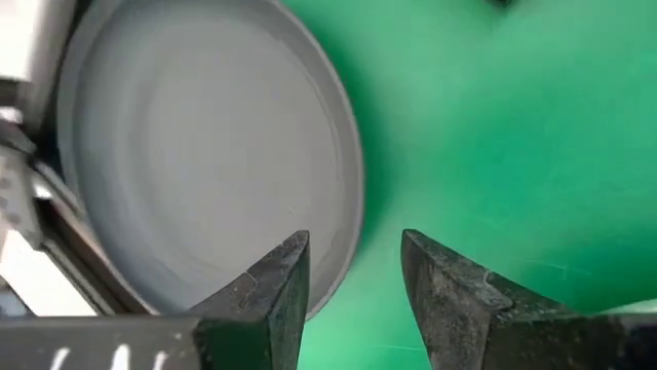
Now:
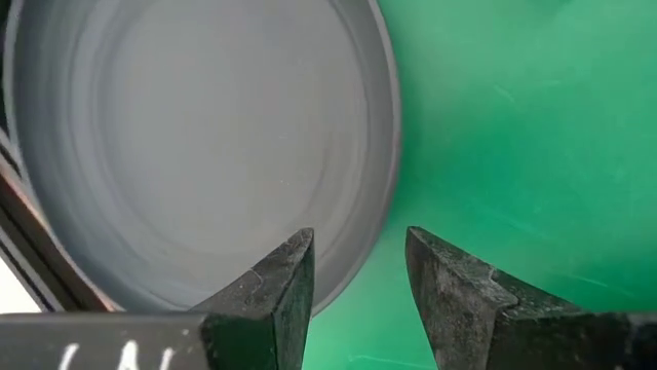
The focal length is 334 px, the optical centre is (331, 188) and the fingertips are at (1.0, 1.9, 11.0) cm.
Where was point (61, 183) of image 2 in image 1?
[109, 216]
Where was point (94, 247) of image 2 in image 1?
[144, 272]
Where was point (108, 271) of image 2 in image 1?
[160, 289]
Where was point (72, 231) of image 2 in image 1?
[125, 260]
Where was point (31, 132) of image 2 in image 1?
[85, 176]
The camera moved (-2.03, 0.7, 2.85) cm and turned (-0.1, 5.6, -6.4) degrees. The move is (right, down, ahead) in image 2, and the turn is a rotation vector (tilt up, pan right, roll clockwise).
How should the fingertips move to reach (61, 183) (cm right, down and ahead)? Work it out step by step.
Same point in image 1: (109, 216)
Lens distortion: small
Without the rotation = (109, 216) rotated by (0.1, -5.6, 6.4) degrees = (57, 189)
Disparity in y = 189 - 183 = 6 px, too small to triangulate
Depth by eye: about 19.7 cm
Right of the camera: about -16.2 cm
Down from the camera: about -0.3 cm
From the fingertips = (right, down, depth) - fingertips = (-16.2, -0.3, 19.7) - (1.0, 1.9, 11.0) = (-17.2, -2.2, 8.7) cm
Between the fingers? no
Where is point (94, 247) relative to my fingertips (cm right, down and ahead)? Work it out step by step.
Same point in image 1: (144, 272)
Lens distortion: small
Without the rotation = (144, 272) rotated by (0.1, -5.6, 6.4) degrees = (90, 252)
Disparity in y = 252 - 247 = 5 px, too small to triangulate
Depth by eye: about 19.9 cm
Right of the camera: about -14.3 cm
Down from the camera: about 3.6 cm
From the fingertips = (right, down, depth) - fingertips = (-14.3, 3.6, 19.9) - (1.0, 1.9, 11.0) = (-15.3, 1.7, 8.9) cm
Between the fingers? no
